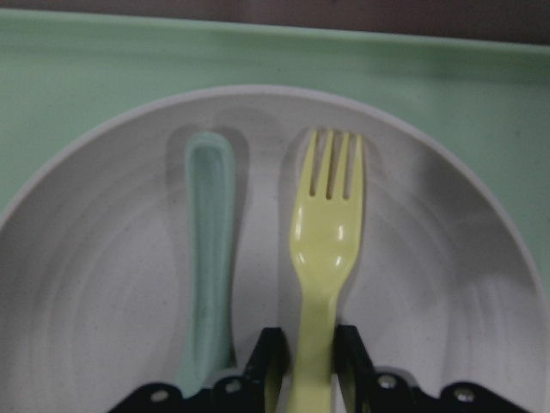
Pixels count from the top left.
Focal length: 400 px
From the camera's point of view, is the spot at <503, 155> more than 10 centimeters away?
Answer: Yes.
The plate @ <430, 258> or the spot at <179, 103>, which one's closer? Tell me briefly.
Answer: The spot at <179, 103> sits closer.
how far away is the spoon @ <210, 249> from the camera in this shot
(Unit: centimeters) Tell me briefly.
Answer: Roughly 14.6 centimeters from the viewpoint.
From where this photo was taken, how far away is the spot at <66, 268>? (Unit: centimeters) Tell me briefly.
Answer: The depth is 14.4 centimeters.
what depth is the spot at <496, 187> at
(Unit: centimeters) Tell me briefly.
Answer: Approximately 15.5 centimeters.
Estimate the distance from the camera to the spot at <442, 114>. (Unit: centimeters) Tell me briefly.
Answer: The camera is 15.2 centimeters from the spot at <442, 114>.
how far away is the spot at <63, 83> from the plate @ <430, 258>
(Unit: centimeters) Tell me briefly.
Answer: Roughly 15.0 centimeters in a straight line.
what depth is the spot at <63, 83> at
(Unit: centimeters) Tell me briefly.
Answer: Close to 14.6 centimeters.
